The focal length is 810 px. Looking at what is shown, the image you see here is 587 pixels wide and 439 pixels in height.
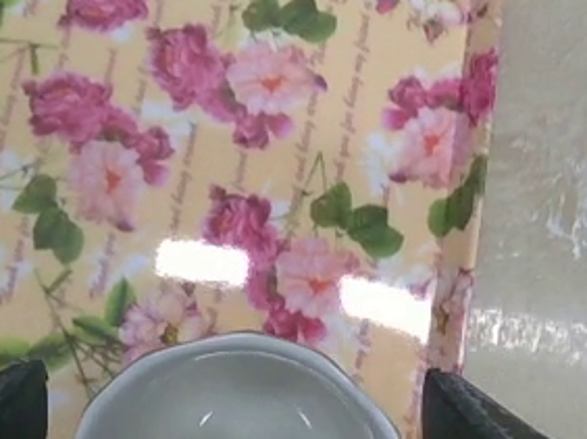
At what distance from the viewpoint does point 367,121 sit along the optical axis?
1.043 feet

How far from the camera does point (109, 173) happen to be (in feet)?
1.033

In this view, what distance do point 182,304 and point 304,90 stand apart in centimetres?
9.6

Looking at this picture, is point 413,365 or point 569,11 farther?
point 569,11

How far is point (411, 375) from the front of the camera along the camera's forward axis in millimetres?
301

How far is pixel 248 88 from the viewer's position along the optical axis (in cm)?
32.0

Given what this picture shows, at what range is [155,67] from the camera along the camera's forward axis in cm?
32.2

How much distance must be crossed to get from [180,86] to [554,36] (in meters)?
0.150

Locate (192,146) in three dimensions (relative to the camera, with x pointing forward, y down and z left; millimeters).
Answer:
(316, -28, 39)

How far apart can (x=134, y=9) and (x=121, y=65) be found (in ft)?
0.079

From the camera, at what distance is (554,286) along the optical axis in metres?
0.310

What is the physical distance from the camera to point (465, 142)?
1.021ft

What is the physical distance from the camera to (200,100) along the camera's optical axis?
0.319 meters

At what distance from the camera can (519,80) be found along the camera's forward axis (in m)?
0.325

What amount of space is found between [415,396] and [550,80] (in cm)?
13.6

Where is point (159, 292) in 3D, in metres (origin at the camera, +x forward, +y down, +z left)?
(0.306, 0.028, 0.051)

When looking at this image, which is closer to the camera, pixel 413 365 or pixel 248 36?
pixel 413 365

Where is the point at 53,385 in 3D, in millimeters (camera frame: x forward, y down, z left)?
(301, 63, 91)

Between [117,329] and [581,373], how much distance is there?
17.5 cm

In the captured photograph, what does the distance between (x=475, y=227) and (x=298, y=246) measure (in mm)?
66

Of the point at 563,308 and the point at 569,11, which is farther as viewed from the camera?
the point at 569,11
